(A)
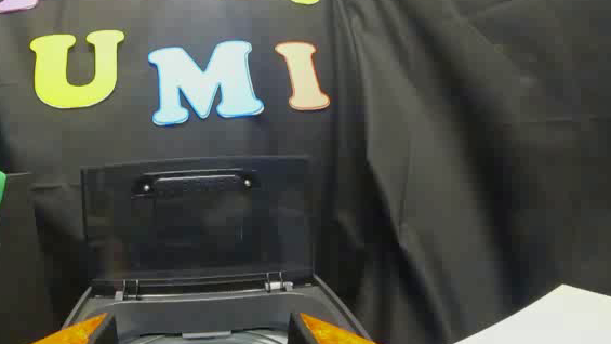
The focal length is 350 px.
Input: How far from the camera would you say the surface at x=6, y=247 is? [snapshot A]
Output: 0.321 m
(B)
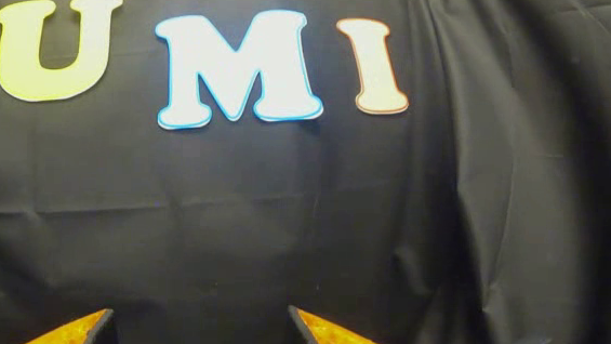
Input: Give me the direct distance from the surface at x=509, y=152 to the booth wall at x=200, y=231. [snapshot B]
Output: 0.743 m
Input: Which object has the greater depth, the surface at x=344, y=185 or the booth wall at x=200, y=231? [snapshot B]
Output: the surface at x=344, y=185
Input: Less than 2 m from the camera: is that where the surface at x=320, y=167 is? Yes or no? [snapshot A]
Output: yes
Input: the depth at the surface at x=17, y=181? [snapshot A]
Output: 0.375 m
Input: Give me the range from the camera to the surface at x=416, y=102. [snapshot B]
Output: 0.926 m
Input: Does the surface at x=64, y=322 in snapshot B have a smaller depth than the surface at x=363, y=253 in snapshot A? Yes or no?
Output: yes
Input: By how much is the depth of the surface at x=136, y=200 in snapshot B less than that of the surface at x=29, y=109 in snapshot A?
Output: 0.186 m
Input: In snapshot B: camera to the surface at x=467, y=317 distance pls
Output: 0.747 m
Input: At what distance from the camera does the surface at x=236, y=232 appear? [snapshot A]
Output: 0.517 m
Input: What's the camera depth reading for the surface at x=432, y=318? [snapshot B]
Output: 0.882 m
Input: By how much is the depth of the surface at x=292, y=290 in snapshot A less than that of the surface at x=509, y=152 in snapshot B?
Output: 0.233 m
